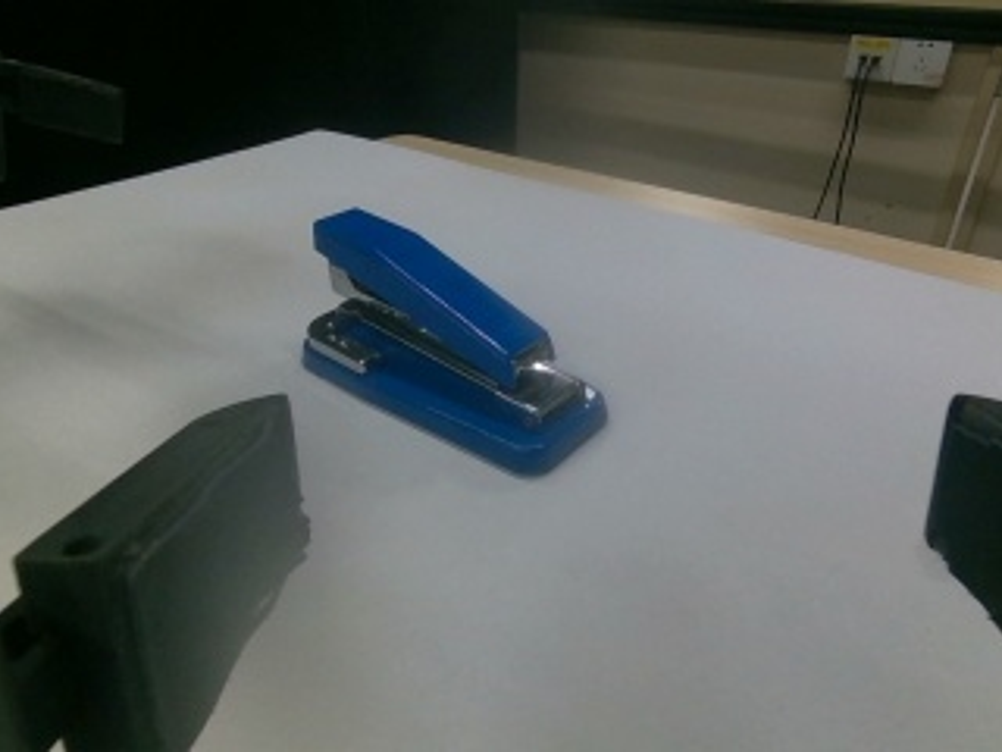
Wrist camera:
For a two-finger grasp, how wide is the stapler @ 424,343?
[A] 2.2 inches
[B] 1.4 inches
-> [A] 2.2 inches
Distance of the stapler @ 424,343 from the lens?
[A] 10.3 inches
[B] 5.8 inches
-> [A] 10.3 inches
